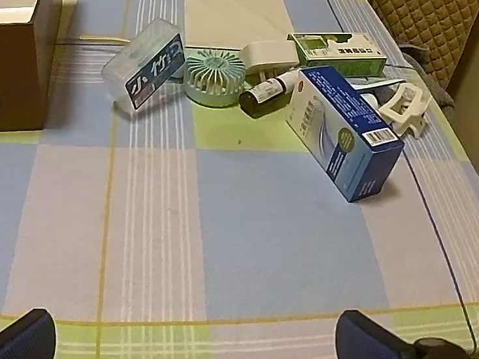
(1) What's the small fan's width (millimetres)?
Solution: 63mm.
(2) What is the Euclidean distance between the table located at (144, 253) and the small bottle located at (264, 96) (millimetres)?
Solution: 212mm.
(3) Is it the long carton located at (346, 132) or the flat carton located at (340, 51) that's closer to the camera?
Solution: The long carton.
(4) Estimate depth: the small bottle. I need it in millimetres.
Solution: 480mm.
(5) Which has the larger depth value, the table or the small fan?
Solution: The small fan.
